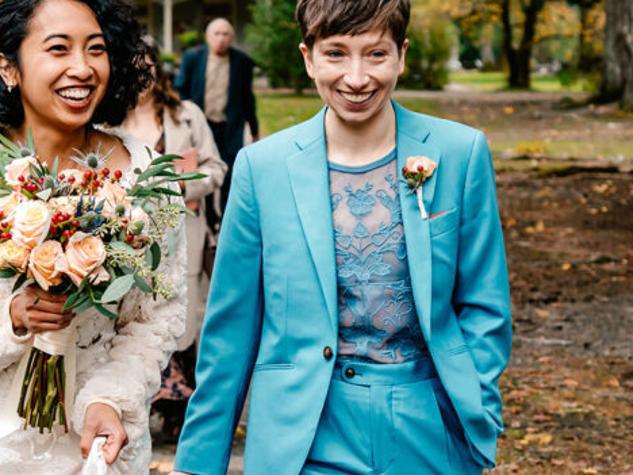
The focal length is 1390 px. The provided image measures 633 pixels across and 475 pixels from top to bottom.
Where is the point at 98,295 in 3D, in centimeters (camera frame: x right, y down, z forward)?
(-48, 13, 304)

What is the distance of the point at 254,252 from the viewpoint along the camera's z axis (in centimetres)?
316

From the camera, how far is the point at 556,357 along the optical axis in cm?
912

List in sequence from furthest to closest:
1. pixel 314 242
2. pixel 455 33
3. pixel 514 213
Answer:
pixel 455 33 > pixel 514 213 > pixel 314 242

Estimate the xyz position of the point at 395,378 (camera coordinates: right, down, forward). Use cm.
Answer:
(17, 30, 305)

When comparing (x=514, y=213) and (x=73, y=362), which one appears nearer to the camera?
(x=73, y=362)

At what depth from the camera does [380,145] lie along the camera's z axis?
323cm

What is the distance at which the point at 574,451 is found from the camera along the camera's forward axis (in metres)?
7.00

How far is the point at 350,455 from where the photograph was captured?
304 cm

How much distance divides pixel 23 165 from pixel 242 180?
1.64 ft

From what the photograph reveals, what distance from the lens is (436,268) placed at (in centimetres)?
309

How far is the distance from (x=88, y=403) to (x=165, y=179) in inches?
21.7

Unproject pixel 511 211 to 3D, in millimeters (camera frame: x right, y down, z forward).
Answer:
(2030, -275, 14881)

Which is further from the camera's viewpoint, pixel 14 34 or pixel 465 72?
pixel 465 72

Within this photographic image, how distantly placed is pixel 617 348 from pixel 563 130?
1561cm

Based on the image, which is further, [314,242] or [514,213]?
[514,213]

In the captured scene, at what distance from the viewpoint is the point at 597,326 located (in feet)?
32.7

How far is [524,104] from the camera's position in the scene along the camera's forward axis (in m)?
34.2

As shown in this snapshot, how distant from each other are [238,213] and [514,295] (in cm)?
844

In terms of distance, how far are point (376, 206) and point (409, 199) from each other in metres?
0.09

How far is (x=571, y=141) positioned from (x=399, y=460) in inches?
772

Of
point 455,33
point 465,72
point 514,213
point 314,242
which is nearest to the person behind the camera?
point 314,242

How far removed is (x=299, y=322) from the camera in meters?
3.07
